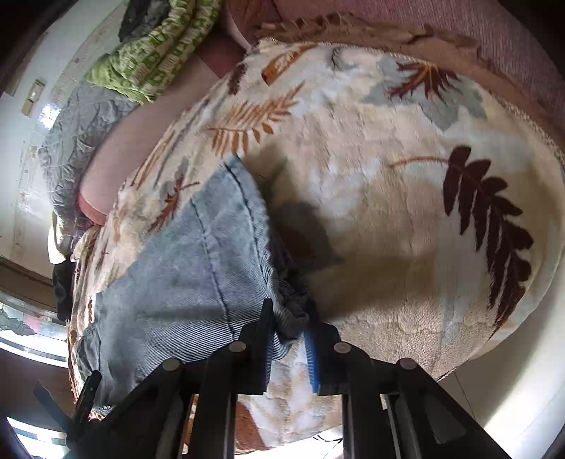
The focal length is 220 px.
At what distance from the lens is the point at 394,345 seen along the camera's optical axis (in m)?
0.10

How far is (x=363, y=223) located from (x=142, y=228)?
34.0 cm

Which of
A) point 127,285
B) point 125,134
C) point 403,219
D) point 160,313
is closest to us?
point 403,219

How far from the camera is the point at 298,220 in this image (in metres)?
0.15

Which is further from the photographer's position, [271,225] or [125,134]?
[125,134]

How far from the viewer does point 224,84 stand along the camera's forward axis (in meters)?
0.38

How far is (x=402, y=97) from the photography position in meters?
0.14

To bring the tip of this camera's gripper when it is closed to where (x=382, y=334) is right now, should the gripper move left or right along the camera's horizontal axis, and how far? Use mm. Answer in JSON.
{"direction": "right", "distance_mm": 51}

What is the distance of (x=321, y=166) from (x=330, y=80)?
150 millimetres

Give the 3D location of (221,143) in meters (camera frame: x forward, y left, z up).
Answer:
(0.261, 0.087, 0.142)

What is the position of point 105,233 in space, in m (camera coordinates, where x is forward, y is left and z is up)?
(0.493, 0.554, 0.046)

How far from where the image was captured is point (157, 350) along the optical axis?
0.560 ft

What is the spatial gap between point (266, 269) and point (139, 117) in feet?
2.16

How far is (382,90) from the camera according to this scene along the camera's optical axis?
15.2cm

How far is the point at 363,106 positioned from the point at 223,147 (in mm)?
180

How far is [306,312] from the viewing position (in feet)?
0.39

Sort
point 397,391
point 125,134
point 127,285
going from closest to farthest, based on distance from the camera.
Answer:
point 397,391, point 127,285, point 125,134

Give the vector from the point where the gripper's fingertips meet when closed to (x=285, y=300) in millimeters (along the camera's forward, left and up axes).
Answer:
(-16, 1, 9)

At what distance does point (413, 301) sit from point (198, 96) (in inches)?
26.52

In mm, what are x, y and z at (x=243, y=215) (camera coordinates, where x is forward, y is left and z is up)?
(156, 31, 24)

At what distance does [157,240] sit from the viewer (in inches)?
8.90

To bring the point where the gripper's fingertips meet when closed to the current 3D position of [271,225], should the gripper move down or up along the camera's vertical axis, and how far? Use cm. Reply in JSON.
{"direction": "up", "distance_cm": 5.1}

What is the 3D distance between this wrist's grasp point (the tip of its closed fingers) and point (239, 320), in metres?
0.03

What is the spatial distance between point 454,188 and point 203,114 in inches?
16.59

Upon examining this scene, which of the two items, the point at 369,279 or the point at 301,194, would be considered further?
the point at 301,194

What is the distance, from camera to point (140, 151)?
0.51 metres

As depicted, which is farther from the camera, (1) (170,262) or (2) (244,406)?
(1) (170,262)
